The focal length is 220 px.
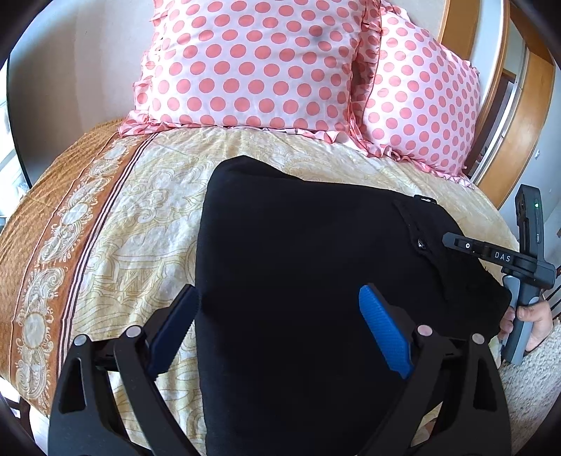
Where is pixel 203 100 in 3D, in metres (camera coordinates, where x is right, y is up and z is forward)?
(-0.139, 0.233, 0.324)

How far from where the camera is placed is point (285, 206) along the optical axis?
7.23 inches

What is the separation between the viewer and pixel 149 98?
1.107ft

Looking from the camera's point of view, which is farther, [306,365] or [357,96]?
[357,96]

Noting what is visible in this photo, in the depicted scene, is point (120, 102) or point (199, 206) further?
point (120, 102)

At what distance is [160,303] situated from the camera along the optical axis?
13.9 centimetres

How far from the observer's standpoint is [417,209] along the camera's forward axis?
233 mm

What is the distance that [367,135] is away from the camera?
438 mm

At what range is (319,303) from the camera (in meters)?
0.133

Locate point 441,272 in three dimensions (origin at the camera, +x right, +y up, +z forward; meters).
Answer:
(0.160, -0.042, 0.166)

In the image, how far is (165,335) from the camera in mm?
69

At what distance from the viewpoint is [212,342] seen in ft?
0.339

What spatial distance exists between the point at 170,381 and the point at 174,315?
72 millimetres

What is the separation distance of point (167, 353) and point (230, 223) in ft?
0.355

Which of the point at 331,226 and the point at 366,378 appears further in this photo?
the point at 331,226

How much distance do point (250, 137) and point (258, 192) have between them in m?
0.212

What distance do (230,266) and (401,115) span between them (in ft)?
1.583

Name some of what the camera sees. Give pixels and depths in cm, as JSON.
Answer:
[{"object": "yellow patterned bedspread", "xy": [147, 217], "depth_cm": 19.6}]
